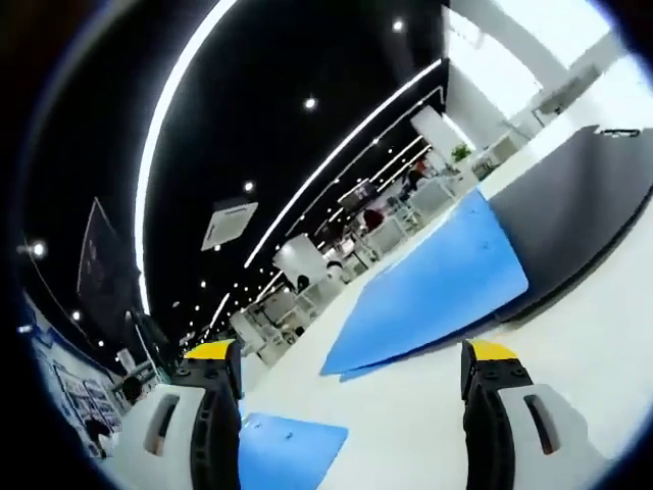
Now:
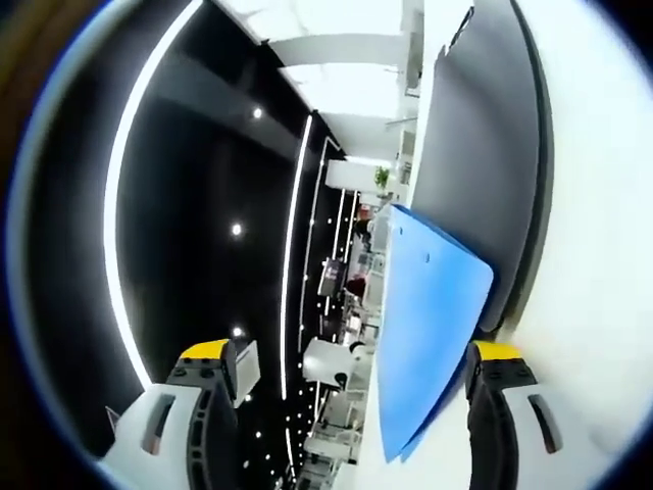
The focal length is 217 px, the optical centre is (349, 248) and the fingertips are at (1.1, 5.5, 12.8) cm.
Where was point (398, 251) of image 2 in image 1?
[455, 226]
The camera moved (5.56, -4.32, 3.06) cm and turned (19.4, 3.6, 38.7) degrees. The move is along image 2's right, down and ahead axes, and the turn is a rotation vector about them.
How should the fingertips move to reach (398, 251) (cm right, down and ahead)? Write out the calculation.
Same point in image 1: (455, 226)
Lens distortion: too large to triangulate
Depth by eye ≈ 28.2 cm
Right of the camera = (x - centre x) * depth / focal length = (398 - 349) * 28.2 / 217 = 6.4 cm
Down from the camera = (y - centre y) * depth / focal length = (251 - 248) * 28.2 / 217 = 0.4 cm
From the fingertips = (right, down, depth) - fingertips = (6.4, 0.4, 28.2) - (1.1, 5.5, 12.8) = (5.3, -5.1, 15.4) cm
Is that point where the fingertips would close? no
